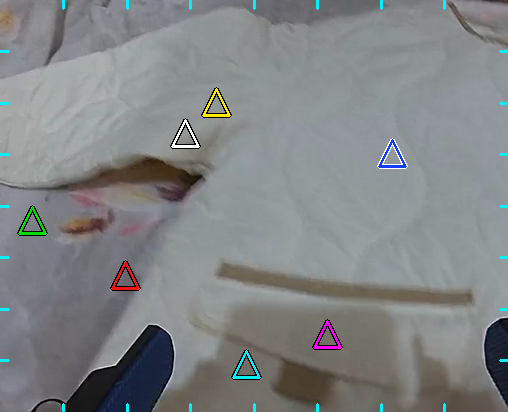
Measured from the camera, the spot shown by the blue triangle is 0.277m away.
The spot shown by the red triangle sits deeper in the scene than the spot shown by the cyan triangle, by 0.085m.
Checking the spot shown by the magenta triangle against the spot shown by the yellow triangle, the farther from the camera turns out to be the spot shown by the yellow triangle.
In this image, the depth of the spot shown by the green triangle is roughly 0.344m.
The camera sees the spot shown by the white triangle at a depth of 0.299m.
